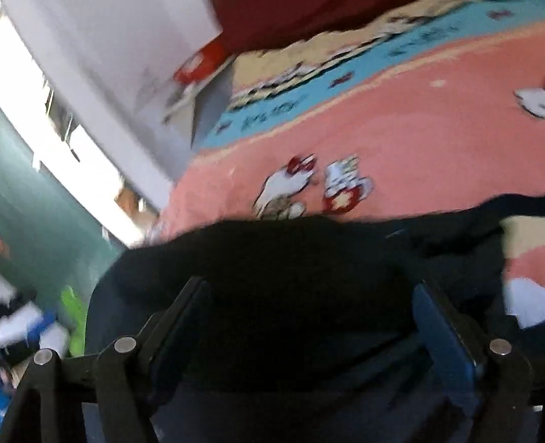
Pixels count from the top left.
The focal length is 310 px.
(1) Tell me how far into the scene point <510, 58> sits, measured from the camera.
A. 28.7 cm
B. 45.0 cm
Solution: B
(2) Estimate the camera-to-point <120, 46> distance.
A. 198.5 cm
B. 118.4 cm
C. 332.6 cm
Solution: B
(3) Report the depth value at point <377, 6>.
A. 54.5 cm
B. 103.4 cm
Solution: B
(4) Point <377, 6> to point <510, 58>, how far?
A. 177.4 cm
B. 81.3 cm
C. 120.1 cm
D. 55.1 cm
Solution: B
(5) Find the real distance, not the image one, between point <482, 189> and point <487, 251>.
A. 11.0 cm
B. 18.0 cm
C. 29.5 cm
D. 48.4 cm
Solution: A
